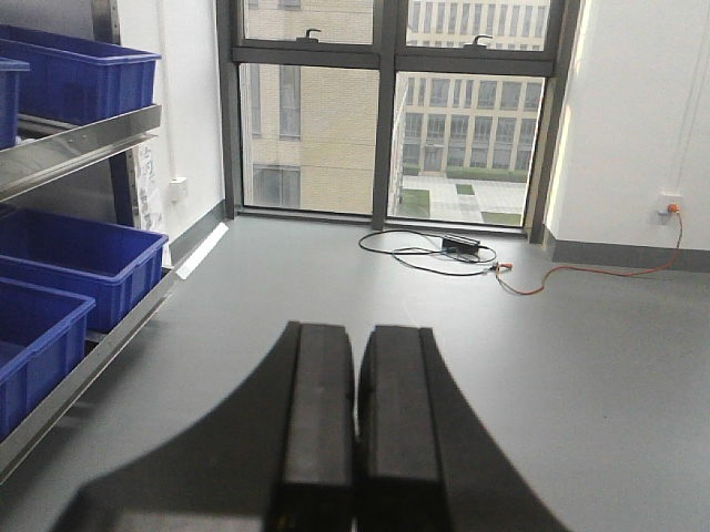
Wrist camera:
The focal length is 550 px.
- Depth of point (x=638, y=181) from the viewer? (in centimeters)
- approximately 242.7cm
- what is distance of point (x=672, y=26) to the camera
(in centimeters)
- approximately 222.0cm
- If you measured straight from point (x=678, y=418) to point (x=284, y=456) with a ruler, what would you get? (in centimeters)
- approximately 177.0cm
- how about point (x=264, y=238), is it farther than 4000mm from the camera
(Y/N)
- N
